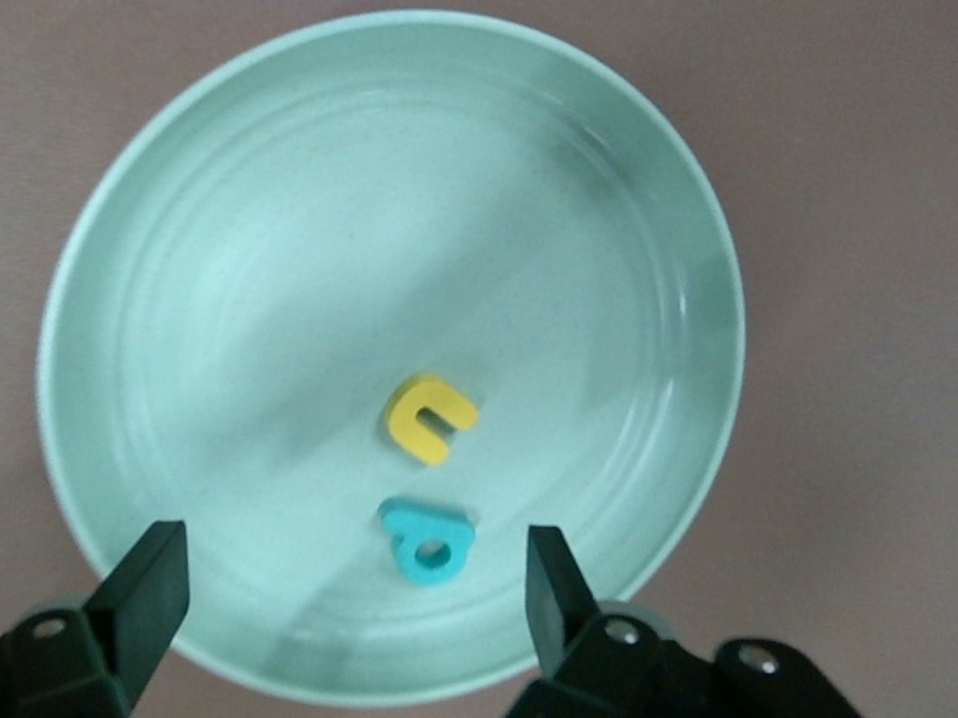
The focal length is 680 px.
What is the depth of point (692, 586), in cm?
25.4
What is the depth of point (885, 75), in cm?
22.8
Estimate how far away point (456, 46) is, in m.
0.174
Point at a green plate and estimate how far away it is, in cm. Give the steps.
Position in the image: (230, 249)
Edges: (95, 568), (683, 146)
Size in the image = sqrt((683 - 95)**2 + (568 - 146)**2) = 724 px
True size ~ 19.4 cm
Depth = focal length * true size / size in the image = 680 * 19.4 / 724 = 18.2 cm
